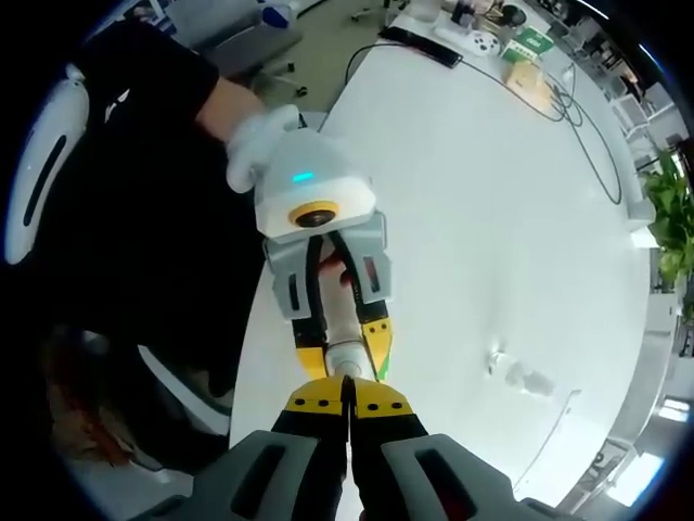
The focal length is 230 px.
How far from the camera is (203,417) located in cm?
25.6

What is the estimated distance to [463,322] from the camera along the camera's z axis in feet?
0.810

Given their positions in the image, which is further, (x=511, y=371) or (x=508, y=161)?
(x=508, y=161)

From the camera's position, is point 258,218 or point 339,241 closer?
point 258,218

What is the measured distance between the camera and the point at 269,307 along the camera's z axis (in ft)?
0.765

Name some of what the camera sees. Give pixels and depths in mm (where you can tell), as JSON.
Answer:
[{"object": "plant", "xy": [672, 217]}, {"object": "table", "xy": [455, 217], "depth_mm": 255}, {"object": "white glove", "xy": [260, 136], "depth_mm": 103}, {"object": "cover", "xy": [521, 377], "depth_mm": 190}]

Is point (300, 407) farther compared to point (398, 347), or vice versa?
point (398, 347)

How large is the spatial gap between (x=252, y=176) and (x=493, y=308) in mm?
288

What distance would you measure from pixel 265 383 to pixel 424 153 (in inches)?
13.34

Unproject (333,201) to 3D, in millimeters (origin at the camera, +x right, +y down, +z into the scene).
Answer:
(-12, -33, 110)

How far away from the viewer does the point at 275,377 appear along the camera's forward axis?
0.749ft

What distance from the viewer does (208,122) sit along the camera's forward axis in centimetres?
24.1

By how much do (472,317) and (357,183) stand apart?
0.220 metres

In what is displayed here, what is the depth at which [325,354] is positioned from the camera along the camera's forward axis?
0.521 ft

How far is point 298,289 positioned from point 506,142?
0.373m

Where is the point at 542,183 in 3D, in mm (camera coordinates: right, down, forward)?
(309, -141, 274)

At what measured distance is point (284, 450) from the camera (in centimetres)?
4.9

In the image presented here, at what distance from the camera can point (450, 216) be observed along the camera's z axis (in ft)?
0.834
